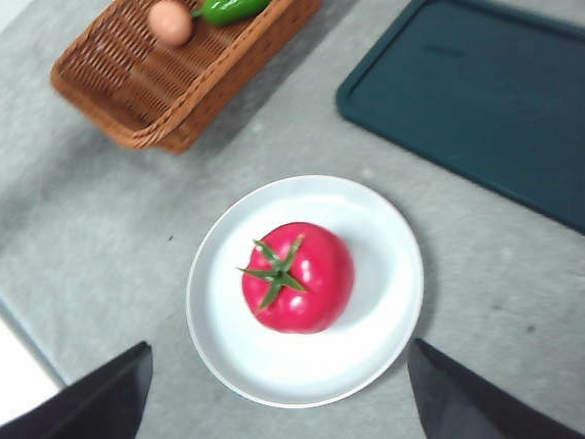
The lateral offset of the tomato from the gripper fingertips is 1 centimeter to the right.
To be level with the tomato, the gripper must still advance 18 centimeters.
